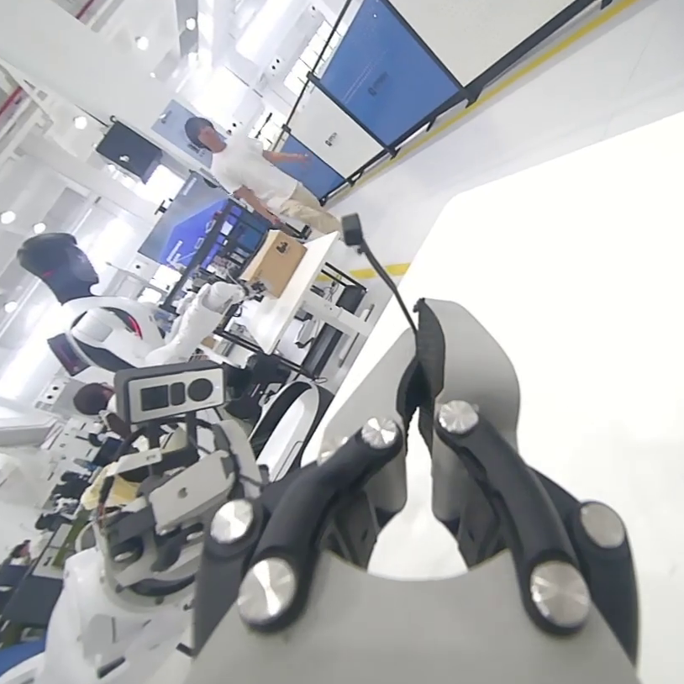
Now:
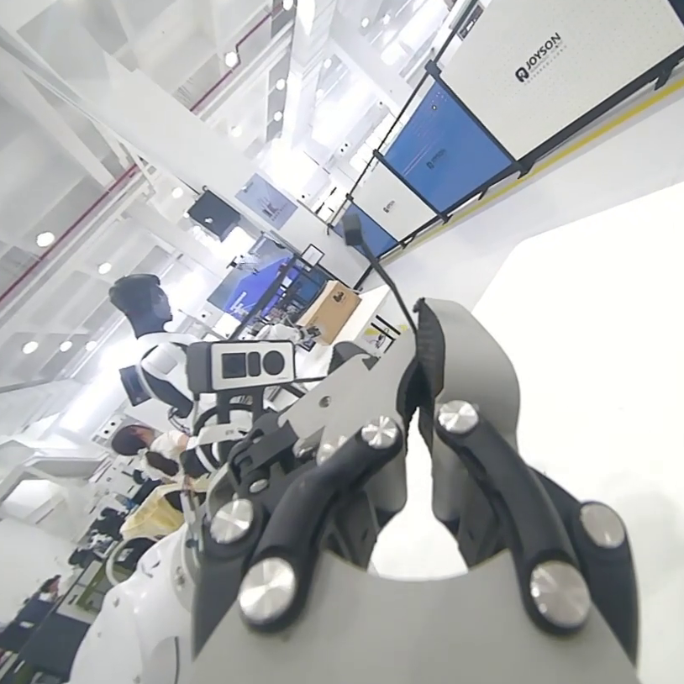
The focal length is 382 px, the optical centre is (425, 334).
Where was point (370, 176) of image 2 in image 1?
[308, 103]
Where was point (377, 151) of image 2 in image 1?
[312, 73]
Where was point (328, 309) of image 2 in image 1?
[273, 261]
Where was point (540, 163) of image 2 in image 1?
[488, 90]
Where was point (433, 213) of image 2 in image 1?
[379, 147]
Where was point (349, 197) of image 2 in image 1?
[285, 128]
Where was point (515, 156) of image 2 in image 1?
[462, 82]
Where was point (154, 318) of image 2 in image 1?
[76, 281]
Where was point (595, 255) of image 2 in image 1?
[515, 220]
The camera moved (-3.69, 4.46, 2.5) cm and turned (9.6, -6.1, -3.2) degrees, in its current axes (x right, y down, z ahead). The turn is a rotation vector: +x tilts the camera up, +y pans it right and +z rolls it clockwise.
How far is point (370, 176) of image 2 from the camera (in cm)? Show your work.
Same point in image 1: (308, 103)
Lens distortion: small
Corrected for the turn = (308, 103) rotated by (-9.6, 6.1, 3.2) degrees = (369, 183)
Parallax in y = 183 − 176 = 7 px, too small to triangulate
Estimated depth ≈ 382.3 cm
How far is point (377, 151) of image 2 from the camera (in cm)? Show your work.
Same point in image 1: (312, 73)
Lens distortion: small
Corrected for the turn = (312, 73) rotated by (-9.6, 6.1, 3.2) degrees = (375, 158)
Parallax in y = 158 − 151 = 7 px, too small to triangulate
Estimated depth ≈ 353.9 cm
